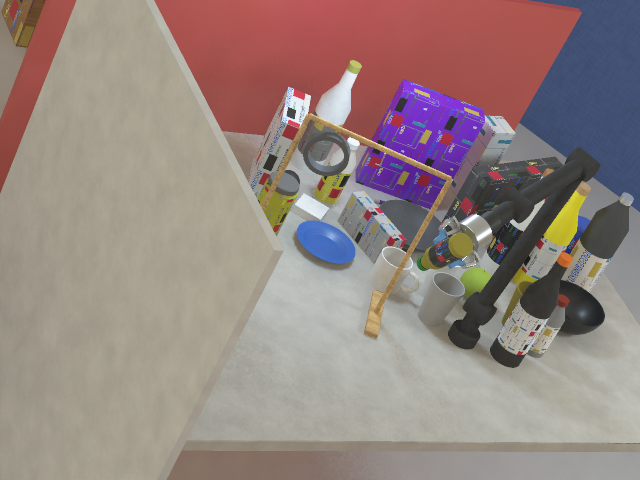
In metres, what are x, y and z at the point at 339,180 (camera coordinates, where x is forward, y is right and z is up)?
(4.413, 0.045, 0.138)

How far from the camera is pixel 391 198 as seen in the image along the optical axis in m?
4.61

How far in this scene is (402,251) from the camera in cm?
431.0

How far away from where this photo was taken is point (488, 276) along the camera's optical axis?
438.3cm

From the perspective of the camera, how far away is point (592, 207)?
6.63 meters

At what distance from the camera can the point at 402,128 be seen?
177.58 inches

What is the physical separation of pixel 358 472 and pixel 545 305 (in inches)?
41.75

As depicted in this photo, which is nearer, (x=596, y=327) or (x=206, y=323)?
(x=206, y=323)

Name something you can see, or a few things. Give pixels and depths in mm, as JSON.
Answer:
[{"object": "bowl", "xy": [411, 222], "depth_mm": 4549}, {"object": "bottle", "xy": [553, 239], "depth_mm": 4451}]

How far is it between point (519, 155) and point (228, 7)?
244.4 centimetres

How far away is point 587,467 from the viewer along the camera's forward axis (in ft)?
17.89

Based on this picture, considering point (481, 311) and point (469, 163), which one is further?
point (469, 163)

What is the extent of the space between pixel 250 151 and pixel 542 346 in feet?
2.73

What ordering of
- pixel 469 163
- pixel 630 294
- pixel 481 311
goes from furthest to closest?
1. pixel 630 294
2. pixel 469 163
3. pixel 481 311

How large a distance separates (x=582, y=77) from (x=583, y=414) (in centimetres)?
266.7

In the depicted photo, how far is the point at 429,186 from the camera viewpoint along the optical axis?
4.61 meters

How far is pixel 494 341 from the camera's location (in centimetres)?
427.7

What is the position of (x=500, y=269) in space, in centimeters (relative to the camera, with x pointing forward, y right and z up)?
(416.5, 39.4, -6.4)
